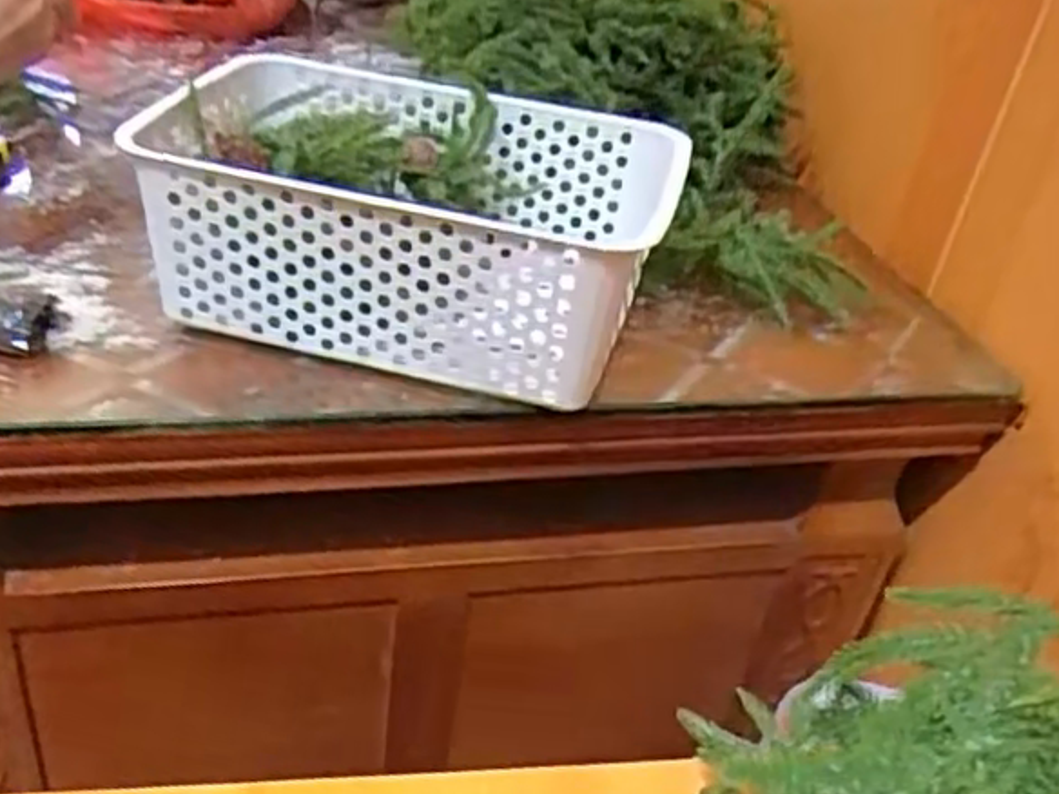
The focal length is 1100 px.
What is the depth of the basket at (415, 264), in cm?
69.7
